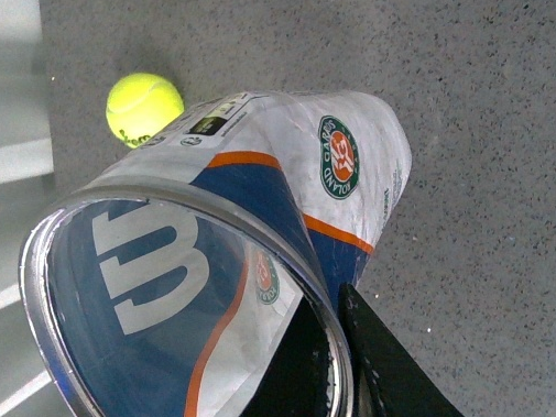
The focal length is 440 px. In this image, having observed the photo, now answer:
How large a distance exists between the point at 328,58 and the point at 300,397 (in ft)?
1.07

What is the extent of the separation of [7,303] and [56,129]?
210 millimetres

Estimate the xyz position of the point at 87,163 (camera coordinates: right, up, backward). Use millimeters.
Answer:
(-216, 51, -501)

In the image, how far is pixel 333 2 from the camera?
13.42 inches

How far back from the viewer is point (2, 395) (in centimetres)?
52.1

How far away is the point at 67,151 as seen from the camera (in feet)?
1.67

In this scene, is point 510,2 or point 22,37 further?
point 22,37

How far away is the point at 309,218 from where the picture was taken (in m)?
0.12

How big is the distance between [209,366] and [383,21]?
0.29 meters

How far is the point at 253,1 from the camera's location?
0.37m

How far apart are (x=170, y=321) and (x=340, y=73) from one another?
27.6 cm

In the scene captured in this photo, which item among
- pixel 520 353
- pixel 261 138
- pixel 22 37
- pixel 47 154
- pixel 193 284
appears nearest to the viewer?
pixel 261 138

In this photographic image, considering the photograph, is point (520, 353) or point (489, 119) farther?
point (520, 353)

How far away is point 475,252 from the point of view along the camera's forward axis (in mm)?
340

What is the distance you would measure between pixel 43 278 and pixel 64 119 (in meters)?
0.46

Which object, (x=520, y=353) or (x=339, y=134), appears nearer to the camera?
(x=339, y=134)

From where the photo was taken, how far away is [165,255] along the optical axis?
133mm

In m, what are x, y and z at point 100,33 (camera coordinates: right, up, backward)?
(-0.179, 0.177, -0.445)

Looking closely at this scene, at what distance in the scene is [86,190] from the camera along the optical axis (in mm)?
82

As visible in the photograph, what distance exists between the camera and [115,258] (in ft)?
0.39

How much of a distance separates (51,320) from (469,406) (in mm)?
375

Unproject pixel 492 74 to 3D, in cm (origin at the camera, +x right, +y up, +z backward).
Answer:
(15.3, 9.6, -30.9)

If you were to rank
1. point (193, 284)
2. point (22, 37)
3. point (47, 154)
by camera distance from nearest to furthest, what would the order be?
point (193, 284) → point (22, 37) → point (47, 154)
